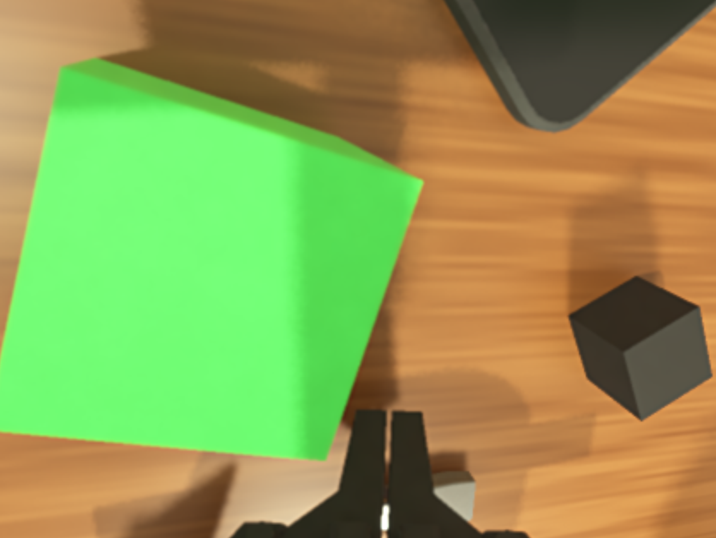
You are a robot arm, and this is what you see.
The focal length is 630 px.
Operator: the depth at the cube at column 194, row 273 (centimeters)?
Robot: 7.5
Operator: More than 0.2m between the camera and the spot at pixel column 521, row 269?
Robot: no
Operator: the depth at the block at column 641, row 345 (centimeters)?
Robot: 12.9
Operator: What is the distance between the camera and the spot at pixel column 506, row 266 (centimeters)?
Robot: 13.7
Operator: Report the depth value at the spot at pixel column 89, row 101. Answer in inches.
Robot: 2.6
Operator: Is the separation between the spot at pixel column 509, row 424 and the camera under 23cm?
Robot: yes
